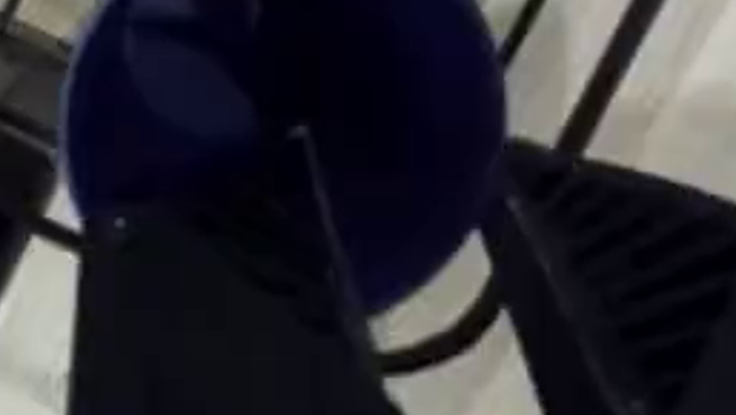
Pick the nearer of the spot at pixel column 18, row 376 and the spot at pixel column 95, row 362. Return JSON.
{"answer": "spot at pixel column 95, row 362"}
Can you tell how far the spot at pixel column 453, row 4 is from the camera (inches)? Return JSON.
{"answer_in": 7.2}
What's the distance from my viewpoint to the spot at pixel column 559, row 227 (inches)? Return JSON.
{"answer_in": 7.0}
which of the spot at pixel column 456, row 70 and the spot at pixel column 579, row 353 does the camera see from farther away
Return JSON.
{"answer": "spot at pixel column 456, row 70"}
